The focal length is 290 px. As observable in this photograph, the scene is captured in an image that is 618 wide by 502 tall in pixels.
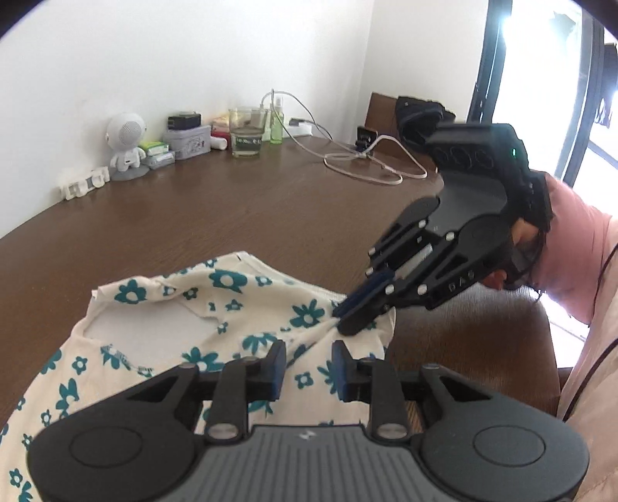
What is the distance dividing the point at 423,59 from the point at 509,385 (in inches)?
61.07

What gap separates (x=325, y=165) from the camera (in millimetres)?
595

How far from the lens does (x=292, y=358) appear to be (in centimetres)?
19.7

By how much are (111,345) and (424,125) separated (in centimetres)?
125.0

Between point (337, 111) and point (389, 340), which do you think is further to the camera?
point (337, 111)

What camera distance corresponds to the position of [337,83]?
1099 mm

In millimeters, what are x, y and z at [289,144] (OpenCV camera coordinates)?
(-53, -364, 712)

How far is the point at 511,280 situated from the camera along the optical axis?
0.242m

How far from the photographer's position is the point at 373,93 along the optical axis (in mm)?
1130

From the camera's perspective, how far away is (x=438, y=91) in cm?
113.8

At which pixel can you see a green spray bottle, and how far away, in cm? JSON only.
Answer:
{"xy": [276, 123], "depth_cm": 66.5}

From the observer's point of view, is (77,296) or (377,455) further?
(77,296)

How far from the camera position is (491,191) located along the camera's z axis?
188mm

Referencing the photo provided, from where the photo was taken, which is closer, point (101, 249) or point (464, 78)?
point (101, 249)

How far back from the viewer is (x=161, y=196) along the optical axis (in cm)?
40.7

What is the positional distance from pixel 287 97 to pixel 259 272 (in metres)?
0.846

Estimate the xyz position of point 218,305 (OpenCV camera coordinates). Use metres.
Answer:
(-0.076, 0.022, 0.233)

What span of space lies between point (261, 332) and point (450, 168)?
0.711 feet
